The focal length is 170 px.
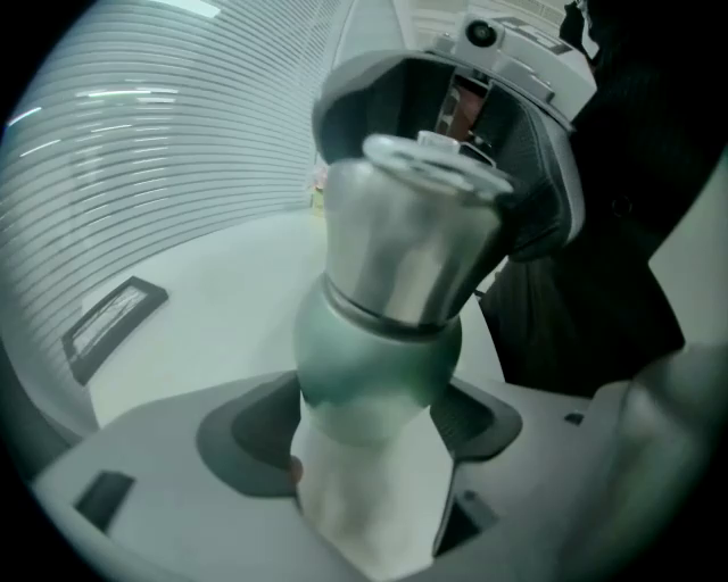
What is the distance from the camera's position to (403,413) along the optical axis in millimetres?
61

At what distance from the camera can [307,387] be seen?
0.221 feet

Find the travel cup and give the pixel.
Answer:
[387,285]

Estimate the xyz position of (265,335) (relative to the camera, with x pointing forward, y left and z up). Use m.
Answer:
(0.155, 0.099, -0.046)

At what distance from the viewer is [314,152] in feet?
1.927

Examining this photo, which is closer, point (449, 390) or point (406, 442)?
point (449, 390)

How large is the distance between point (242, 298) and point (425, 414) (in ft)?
0.772

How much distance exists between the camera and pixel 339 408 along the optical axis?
6.2 cm

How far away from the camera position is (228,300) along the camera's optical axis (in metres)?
0.179

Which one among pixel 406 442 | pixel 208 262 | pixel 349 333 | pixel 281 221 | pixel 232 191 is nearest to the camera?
pixel 349 333

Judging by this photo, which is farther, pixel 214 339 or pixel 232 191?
pixel 232 191

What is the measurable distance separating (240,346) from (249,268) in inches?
6.16

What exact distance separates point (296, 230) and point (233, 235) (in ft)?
0.530

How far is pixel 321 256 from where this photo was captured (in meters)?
0.331

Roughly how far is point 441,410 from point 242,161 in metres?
0.617

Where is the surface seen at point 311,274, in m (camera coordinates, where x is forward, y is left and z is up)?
(0.268, 0.085, 0.025)

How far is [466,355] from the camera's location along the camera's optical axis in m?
0.183

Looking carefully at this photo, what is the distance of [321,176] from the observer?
1.634 ft
